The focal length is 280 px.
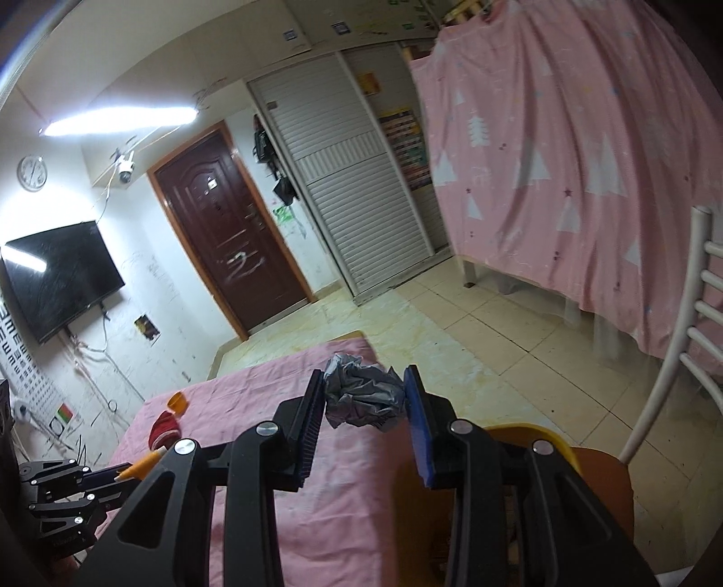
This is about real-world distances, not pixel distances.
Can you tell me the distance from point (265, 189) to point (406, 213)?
1.291 metres

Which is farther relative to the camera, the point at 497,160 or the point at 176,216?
the point at 176,216

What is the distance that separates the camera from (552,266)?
958 mm

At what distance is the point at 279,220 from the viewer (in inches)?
94.25

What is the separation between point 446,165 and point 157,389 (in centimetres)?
225.4

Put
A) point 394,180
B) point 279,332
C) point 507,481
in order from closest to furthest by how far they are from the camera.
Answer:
point 507,481, point 394,180, point 279,332

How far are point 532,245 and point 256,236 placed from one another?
2259mm

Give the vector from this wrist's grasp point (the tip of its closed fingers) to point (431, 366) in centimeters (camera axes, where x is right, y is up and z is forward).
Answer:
(33.9, -25.1, 120.5)

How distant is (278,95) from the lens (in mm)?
1498

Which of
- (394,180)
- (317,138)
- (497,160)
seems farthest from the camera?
(394,180)

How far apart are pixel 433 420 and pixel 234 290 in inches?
109.10

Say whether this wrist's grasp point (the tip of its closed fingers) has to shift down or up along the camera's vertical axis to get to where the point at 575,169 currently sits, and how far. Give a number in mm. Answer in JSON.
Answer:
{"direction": "up", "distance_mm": 544}

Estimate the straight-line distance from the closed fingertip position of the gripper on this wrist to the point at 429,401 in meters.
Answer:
0.043

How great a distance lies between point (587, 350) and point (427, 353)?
82.5 centimetres

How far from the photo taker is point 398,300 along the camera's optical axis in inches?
80.15

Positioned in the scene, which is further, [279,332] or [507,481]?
[279,332]

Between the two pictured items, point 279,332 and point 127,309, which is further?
point 279,332

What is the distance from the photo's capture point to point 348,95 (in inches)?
64.07

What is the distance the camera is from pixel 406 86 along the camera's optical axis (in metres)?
1.736

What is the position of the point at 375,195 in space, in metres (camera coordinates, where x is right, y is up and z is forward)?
(0.093, 0.851, 1.970)

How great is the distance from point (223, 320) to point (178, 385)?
3.330 ft

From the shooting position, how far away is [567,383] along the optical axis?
0.863 meters

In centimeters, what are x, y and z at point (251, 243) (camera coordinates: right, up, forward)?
(-106.2, 62.0, 242.6)

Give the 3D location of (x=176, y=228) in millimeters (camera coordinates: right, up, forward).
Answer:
(-1761, 757, 2097)

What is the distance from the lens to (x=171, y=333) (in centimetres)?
189.8

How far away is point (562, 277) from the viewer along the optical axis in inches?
35.99

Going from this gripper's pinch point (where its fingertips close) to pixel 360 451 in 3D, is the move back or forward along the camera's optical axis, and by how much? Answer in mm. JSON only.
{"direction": "forward", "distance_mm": 86}
